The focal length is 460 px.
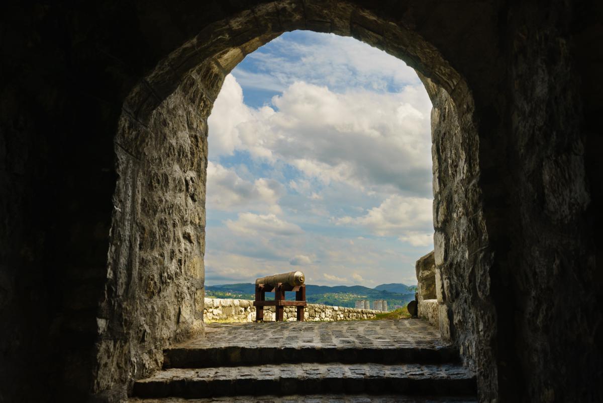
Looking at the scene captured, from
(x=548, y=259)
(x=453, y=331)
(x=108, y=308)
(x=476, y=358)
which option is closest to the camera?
(x=548, y=259)

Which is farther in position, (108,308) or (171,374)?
(171,374)

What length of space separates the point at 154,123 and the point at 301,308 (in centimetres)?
627

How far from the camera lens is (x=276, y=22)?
8.44 ft

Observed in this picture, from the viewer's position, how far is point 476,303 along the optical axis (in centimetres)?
235

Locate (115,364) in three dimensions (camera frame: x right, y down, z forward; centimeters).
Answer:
(-99, 86, 245)

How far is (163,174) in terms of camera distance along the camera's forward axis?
11.2 feet

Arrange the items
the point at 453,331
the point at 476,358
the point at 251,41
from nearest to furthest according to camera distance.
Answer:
the point at 476,358, the point at 453,331, the point at 251,41

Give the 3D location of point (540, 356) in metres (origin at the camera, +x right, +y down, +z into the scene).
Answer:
(0.97, 0.63, 1.89)

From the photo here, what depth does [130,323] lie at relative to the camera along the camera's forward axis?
2568mm

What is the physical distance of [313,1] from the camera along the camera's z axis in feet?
7.81

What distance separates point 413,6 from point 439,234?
2.31 meters

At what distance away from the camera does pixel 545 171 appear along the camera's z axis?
1816 mm

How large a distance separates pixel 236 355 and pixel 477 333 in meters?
1.76

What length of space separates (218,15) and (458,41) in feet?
3.99

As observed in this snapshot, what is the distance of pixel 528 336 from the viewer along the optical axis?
200 cm

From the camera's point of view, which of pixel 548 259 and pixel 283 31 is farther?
pixel 283 31

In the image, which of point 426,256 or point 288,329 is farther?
point 426,256

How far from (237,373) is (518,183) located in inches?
83.2

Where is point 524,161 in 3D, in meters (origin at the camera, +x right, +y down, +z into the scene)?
(0.99, -0.18, 2.05)

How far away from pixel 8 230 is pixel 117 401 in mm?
1087

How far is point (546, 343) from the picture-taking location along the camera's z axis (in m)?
1.83

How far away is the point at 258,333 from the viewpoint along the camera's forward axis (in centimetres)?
435
